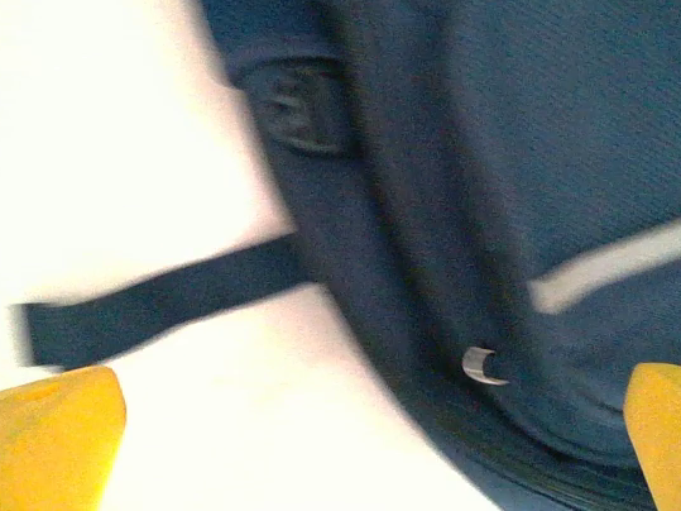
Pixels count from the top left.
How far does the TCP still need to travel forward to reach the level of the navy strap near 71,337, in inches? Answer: 3.2
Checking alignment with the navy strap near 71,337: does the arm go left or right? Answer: left
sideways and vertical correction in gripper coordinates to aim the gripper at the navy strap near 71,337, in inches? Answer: 4.6 to the left and 2.3 down
